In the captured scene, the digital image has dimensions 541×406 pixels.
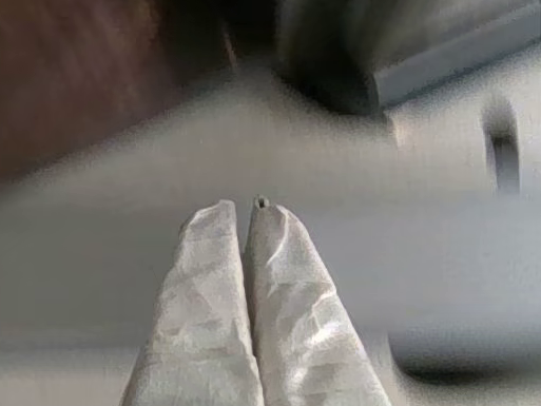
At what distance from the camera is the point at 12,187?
404 millimetres

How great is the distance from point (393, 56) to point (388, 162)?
64 millimetres

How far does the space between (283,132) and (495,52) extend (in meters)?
0.130

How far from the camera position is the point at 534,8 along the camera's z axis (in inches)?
16.40

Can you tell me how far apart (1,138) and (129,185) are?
0.083m

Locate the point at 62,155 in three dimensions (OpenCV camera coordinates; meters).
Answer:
(-0.129, -0.029, 0.408)

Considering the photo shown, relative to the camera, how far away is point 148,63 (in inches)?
16.02

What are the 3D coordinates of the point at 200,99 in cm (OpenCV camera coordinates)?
(-4.4, -6.3, 42.1)

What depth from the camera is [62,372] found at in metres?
0.397

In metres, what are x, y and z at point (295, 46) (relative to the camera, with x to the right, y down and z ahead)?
(0.012, -0.088, 0.403)

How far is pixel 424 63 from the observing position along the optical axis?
0.419m

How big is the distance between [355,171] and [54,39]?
0.637 ft

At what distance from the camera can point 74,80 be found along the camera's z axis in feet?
1.309

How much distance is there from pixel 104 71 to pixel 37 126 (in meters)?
0.053

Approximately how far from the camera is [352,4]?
35.0 cm

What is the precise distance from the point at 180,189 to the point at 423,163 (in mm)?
145

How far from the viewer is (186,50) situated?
1.347 ft

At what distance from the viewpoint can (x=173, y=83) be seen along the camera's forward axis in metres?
0.414
